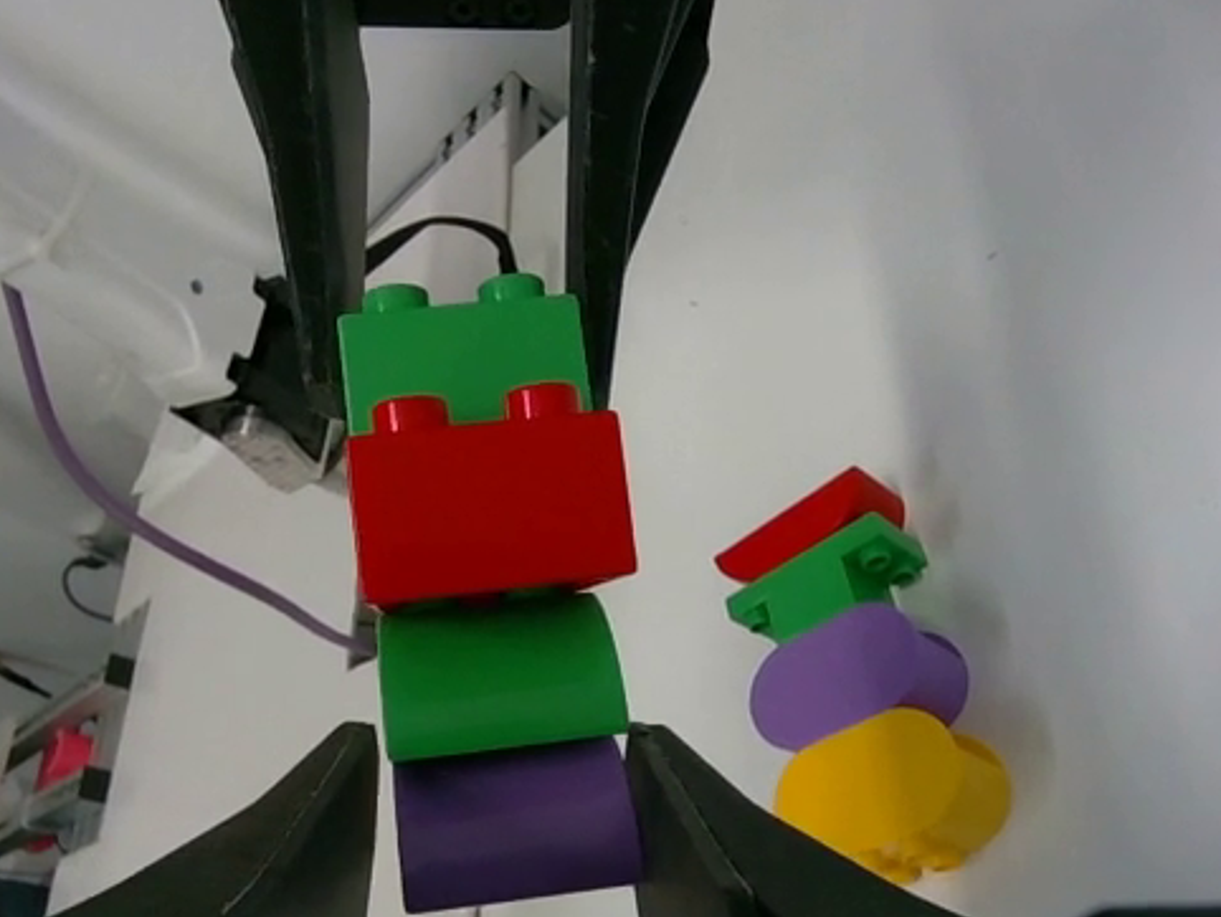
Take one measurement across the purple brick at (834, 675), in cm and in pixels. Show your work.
True span ≈ 6.6 cm
Endpoints: (752, 690), (957, 655)
Span in pixels = √((957 - 752)² + (690 - 655)²) = 208 px
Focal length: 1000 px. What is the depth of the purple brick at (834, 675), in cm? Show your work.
Distance from the camera = focal length × true span / span in pixels = 1000 × 6.6 / 208 = 31.7 cm
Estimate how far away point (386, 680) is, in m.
0.127
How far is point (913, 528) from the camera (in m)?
0.350
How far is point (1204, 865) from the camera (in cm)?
25.1
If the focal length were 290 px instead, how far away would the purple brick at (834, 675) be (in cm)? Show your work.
Distance from the camera = focal length × true span / span in pixels = 290 × 6.6 / 208 = 9.2 cm
